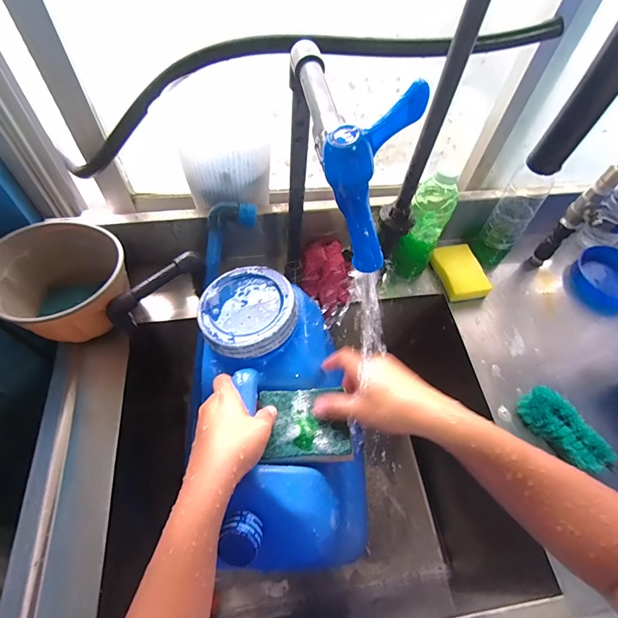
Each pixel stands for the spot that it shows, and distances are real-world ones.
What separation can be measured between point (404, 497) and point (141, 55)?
94.1cm

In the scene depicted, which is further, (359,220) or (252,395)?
(252,395)

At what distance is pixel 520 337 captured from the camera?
1.964 ft

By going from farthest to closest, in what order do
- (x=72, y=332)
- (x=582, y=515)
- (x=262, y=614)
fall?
(x=262, y=614) → (x=72, y=332) → (x=582, y=515)

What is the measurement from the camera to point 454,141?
675mm

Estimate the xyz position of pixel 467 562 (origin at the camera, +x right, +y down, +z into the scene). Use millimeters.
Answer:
(302, 483, 705)

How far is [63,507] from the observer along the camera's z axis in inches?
17.82

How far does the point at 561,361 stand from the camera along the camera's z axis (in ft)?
1.905

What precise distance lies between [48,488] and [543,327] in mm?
754

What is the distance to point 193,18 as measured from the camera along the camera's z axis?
55.8 cm

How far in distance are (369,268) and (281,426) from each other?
0.222m

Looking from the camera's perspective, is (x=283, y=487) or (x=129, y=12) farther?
(x=129, y=12)

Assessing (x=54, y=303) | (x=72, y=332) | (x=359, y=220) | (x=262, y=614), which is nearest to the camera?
(x=359, y=220)

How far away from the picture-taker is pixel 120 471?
482mm

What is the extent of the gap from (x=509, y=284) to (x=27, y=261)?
2.550 feet

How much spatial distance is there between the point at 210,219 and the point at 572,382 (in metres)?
0.594

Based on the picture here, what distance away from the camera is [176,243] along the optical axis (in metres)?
0.599

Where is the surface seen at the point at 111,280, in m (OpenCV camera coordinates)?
(-0.259, -0.038, 0.485)

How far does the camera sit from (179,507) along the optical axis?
0.295 meters

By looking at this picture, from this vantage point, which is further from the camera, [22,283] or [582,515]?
[22,283]

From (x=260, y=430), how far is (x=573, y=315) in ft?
1.974

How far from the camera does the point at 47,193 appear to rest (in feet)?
1.876

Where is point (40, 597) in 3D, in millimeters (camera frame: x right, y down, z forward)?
(-293, 314, 403)
